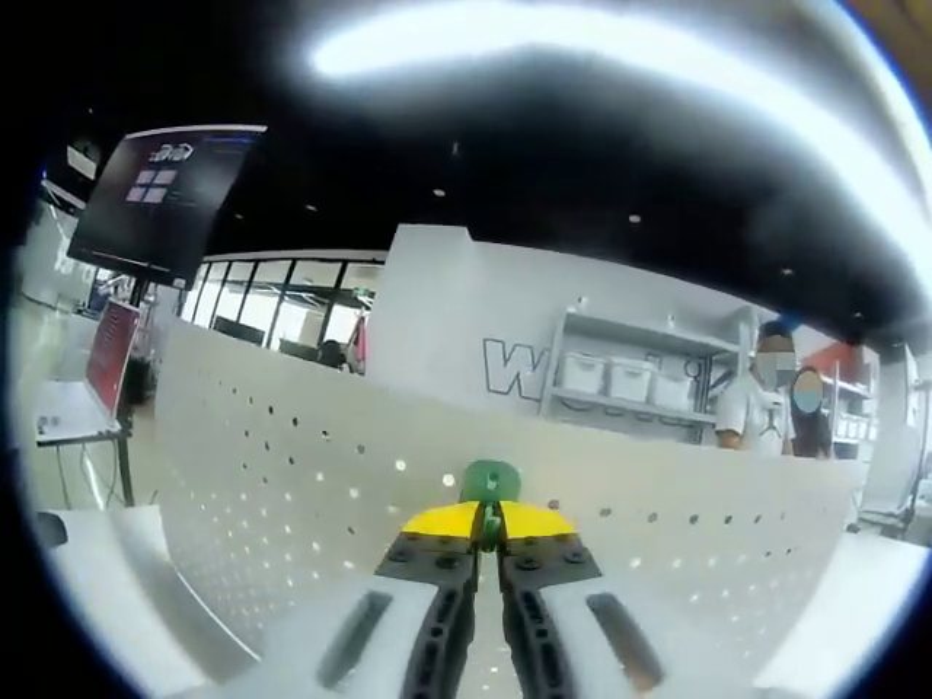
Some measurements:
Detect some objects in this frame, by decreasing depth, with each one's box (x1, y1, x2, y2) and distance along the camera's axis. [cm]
- white metal shelf: [565, 310, 740, 357], 200.6 cm
- white storage bin: [561, 352, 606, 395], 195.1 cm
- black monitor: [211, 316, 265, 347], 194.2 cm
- white metal shelf: [552, 387, 715, 425], 189.2 cm
- white storage bin: [609, 357, 655, 402], 184.6 cm
- white storage bin: [649, 373, 693, 411], 182.6 cm

